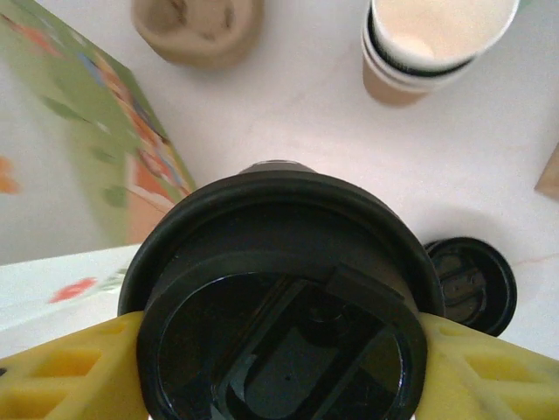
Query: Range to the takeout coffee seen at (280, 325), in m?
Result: Looks like 0.076 m.
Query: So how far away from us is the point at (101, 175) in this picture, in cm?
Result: Depth: 19.4 cm.
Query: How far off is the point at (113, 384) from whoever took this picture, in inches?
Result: Maybe 2.7 in.
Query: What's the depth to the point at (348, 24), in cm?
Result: About 34.8 cm from the camera.
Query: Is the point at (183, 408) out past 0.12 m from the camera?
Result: No.
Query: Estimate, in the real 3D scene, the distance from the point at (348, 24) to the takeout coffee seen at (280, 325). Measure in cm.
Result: approx 35.4 cm
